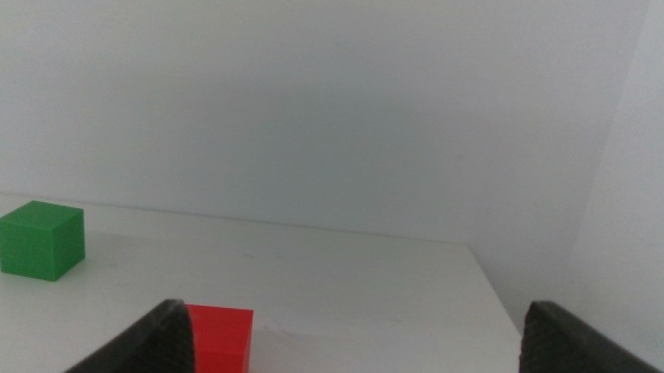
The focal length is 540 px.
Query: the depth at the surface at 218,205? Tell me briefly.
Result: 65.9 cm or so.
Query: distance camera the small matte bright red cube at 218,354
Tell me briefly.
Result: Maybe 34.0 cm.
Query: What distance separates the surface at 623,360 from the camera? Tell me briefly.
Result: 9.0 cm or so.
Query: Between the surface at 473,176 and the surface at 11,324, which is at greater depth? Answer in a sentence.
Result: The surface at 473,176 is further.
Query: Find the distance between the surface at 147,120 and the camera. Answer in a sentence.
Result: The camera is 62.1 cm from the surface at 147,120.
Query: I want the one farther from the camera, the surface at 587,53 or the surface at 355,363. Tell me briefly.
Result: The surface at 587,53, by depth.
